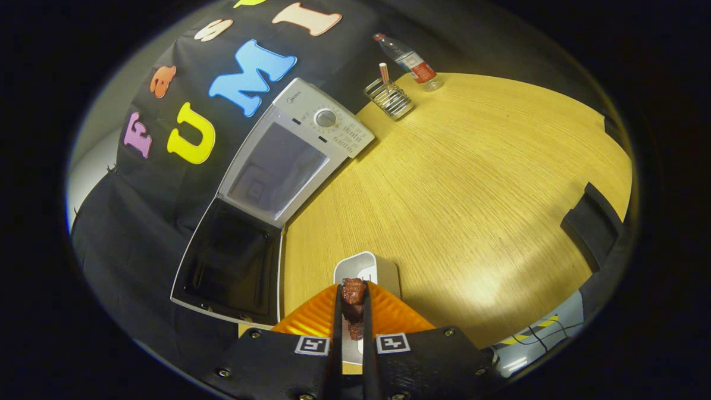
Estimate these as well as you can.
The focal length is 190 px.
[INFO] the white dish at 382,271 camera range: 18.5 centimeters
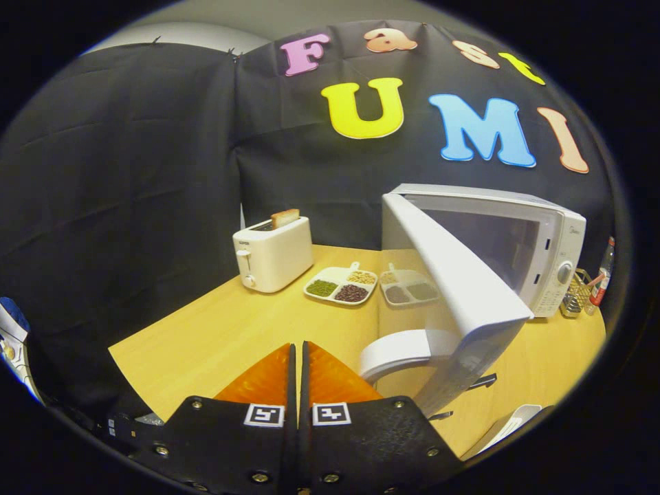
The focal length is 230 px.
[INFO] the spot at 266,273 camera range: 47.1 centimeters
